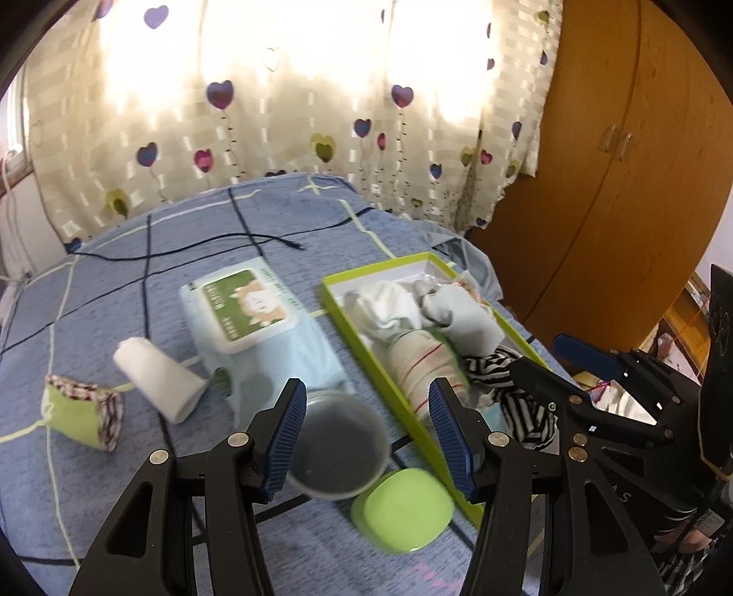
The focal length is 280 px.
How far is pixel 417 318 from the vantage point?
241mm

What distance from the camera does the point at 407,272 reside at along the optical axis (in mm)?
350

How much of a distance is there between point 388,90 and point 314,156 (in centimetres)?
25.7

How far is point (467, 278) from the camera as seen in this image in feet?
0.966

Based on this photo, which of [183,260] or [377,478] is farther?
[183,260]

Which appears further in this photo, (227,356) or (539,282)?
(539,282)

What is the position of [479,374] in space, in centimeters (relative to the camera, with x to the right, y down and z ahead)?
(10.3, 5.7, 23.6)

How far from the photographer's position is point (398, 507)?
12.7cm

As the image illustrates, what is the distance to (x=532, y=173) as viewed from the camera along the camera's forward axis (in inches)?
29.16

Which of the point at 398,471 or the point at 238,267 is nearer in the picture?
the point at 398,471

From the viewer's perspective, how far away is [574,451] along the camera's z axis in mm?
62

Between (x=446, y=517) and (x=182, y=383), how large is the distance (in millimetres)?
222

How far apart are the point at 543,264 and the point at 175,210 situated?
3.472ft

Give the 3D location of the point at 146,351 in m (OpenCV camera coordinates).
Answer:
(-0.203, 0.037, 0.202)

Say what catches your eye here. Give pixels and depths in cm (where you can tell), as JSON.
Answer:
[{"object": "white rolled sock", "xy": [158, 385], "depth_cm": 18.7}, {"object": "plastic cup", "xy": [339, 449], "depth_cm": 15.1}, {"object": "wooden wardrobe", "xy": [619, 161]}, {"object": "light blue cloth", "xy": [293, 362], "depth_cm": 19.2}, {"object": "red-striped roll", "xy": [422, 372], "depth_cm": 20.1}, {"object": "green-rimmed box", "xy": [331, 284], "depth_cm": 29.6}]

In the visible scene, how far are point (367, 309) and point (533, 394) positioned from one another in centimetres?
15.3

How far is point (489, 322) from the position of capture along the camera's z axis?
246 mm

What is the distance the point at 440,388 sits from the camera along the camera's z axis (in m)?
0.107
